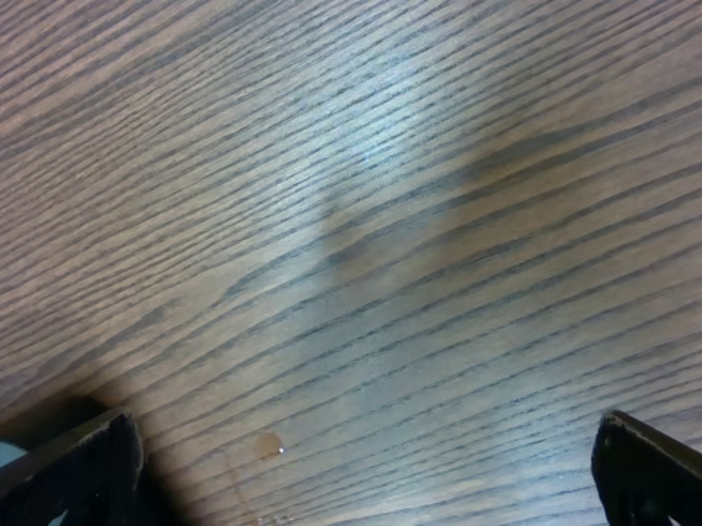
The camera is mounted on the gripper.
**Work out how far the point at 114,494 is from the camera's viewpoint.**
88 millimeters.

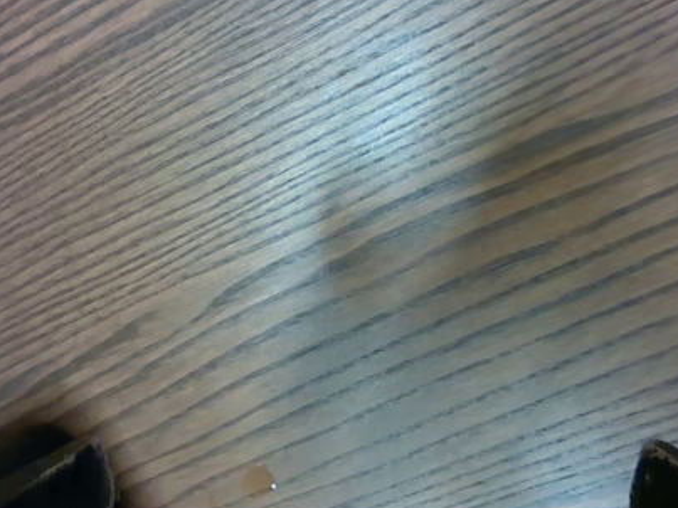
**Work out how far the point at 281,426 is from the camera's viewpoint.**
201 millimeters.

